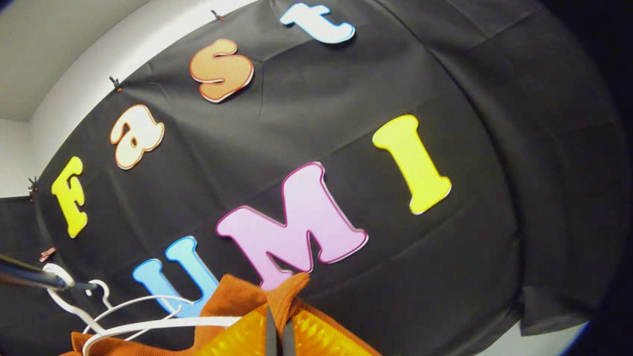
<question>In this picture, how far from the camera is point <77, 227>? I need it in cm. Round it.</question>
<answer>59 cm</answer>
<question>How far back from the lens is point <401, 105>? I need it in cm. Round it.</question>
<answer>67 cm</answer>
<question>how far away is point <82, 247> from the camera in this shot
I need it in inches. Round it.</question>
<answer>23 in</answer>
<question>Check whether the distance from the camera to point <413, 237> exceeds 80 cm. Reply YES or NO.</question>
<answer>NO</answer>
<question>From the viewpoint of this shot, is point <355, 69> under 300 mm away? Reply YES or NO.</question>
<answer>NO</answer>
